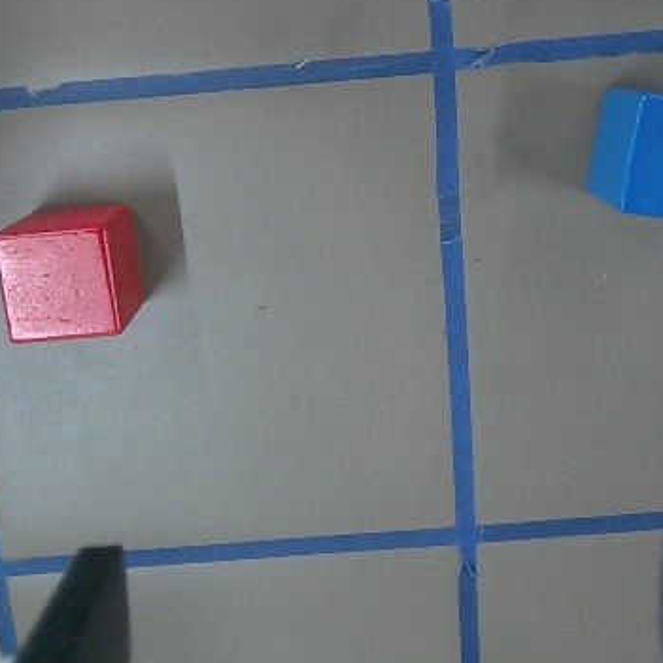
> Relative to my fingertips, how far to the side is the red block? A rough figure will do.
left 118 mm
> In the direction the gripper is pointing, how far off is the red block? A rough figure will do.
210 mm
> Give the vertical distance between the gripper's pointing direction and the red block in the hand-mounted camera view. A rough figure will do.
up 27 mm
